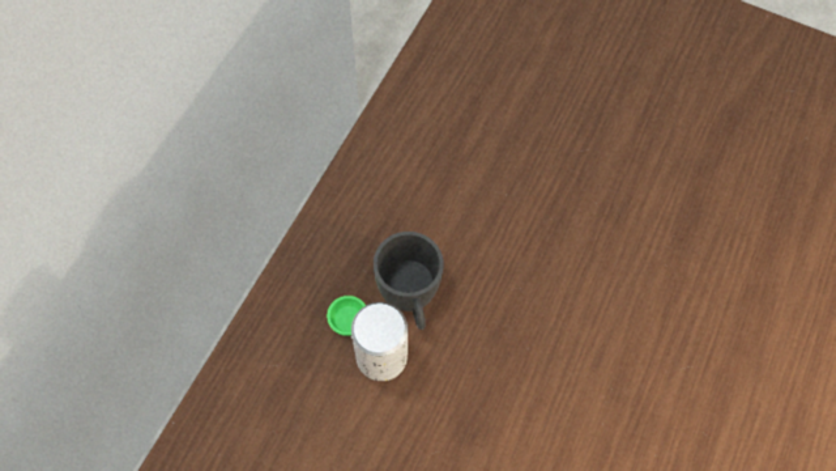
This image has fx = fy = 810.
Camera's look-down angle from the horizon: 66°
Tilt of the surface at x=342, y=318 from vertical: 88°
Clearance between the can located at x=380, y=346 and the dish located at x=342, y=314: 0.8cm
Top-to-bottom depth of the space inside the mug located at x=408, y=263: 7.2cm
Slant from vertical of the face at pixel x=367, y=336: 90°
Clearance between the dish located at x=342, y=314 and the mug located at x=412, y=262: 2.6cm
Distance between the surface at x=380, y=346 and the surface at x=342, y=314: 15.3cm
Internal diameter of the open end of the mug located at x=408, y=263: 8.0cm
